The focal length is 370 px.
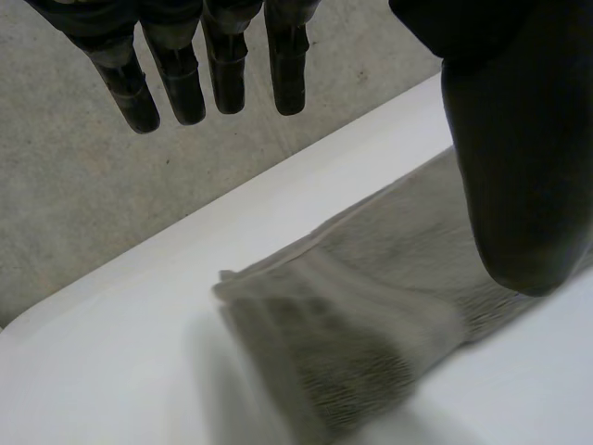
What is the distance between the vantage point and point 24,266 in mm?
581

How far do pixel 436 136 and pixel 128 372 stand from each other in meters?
0.439

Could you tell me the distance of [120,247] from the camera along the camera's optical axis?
0.632 m

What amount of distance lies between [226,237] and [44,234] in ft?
1.090

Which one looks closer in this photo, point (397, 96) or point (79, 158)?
point (79, 158)

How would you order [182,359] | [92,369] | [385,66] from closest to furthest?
[182,359], [92,369], [385,66]

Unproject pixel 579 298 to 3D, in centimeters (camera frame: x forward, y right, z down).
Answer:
(19.3, 15.2, 3.9)

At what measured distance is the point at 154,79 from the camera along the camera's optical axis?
1.939 feet

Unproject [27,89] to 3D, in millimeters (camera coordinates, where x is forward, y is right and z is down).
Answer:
(528, -396, -200)

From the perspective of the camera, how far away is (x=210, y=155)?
65.8 cm

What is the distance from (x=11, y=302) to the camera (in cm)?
58.5

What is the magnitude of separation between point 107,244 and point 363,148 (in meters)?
0.459

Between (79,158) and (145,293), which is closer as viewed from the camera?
(145,293)

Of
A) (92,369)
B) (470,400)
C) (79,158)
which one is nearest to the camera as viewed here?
(470,400)

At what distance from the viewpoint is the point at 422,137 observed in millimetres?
493

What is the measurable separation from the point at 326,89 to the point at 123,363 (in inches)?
23.58

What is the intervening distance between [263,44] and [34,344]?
57.7 centimetres

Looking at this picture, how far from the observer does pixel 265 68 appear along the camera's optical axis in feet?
2.168

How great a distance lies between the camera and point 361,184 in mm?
438

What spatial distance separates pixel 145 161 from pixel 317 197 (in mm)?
332

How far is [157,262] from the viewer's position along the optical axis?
0.508 meters

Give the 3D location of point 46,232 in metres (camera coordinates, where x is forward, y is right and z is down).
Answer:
(0.582, -0.404, 0.011)

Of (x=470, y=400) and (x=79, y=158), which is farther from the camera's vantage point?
(x=79, y=158)
